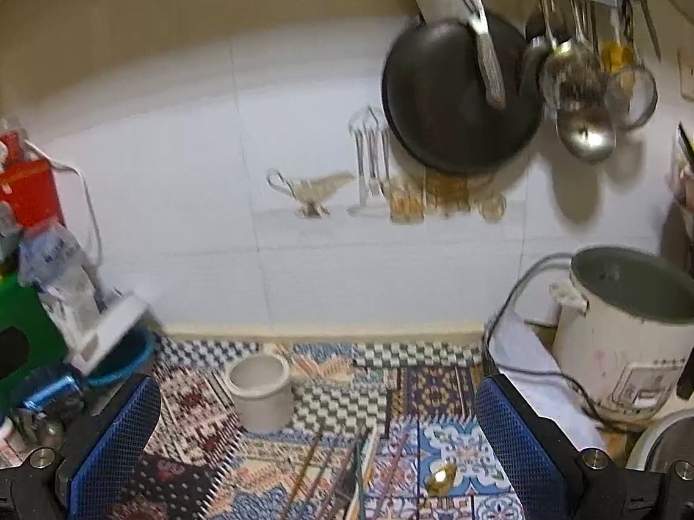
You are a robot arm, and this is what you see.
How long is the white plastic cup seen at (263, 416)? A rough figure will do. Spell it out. One hundred sixteen millimetres
